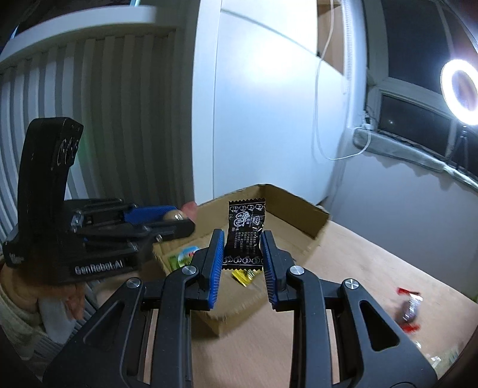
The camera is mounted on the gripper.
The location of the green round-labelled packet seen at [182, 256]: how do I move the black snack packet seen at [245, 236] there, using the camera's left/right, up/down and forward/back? left 3.3 in, then down 2.5 in, then forward 4.8 in
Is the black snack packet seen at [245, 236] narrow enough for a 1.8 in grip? yes
